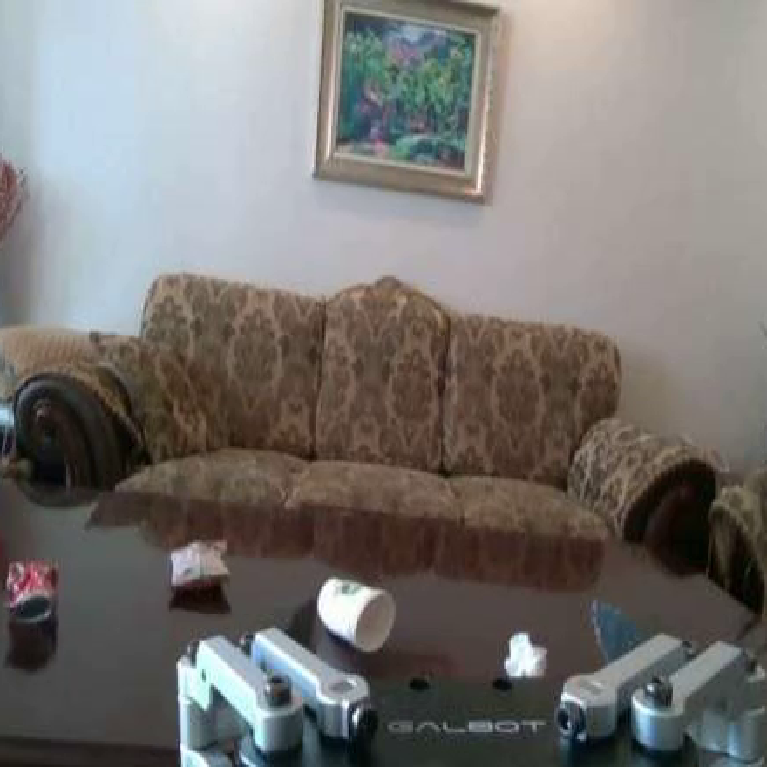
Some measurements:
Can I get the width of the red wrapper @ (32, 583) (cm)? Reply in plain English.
The physical width of the red wrapper @ (32, 583) comes out to 6.1 centimetres.
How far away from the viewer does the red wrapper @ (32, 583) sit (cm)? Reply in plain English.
The camera sees the red wrapper @ (32, 583) at a depth of 75.3 centimetres.
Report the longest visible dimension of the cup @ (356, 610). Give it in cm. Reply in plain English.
The estimated length of the cup @ (356, 610) is 12.1 centimetres.
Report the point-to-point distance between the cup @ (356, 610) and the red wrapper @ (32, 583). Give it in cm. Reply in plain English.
The vector from the cup @ (356, 610) to the red wrapper @ (32, 583) has a length of 43.4 centimetres.
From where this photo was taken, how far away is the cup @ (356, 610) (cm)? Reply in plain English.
From the viewpoint of this photo, the cup @ (356, 610) is 79.3 centimetres away.
